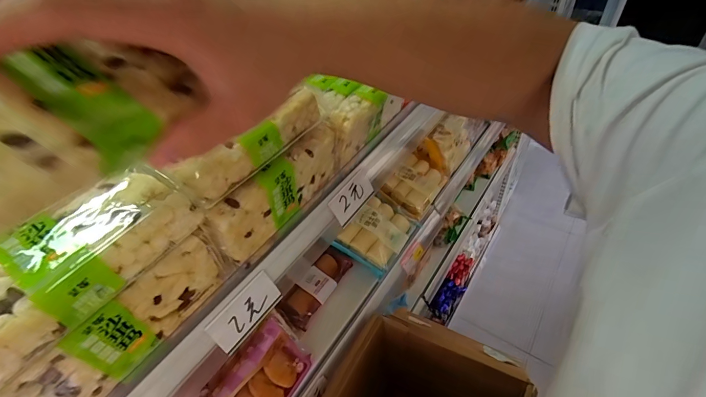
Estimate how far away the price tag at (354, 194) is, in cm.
41.1
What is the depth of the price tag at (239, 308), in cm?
31.4
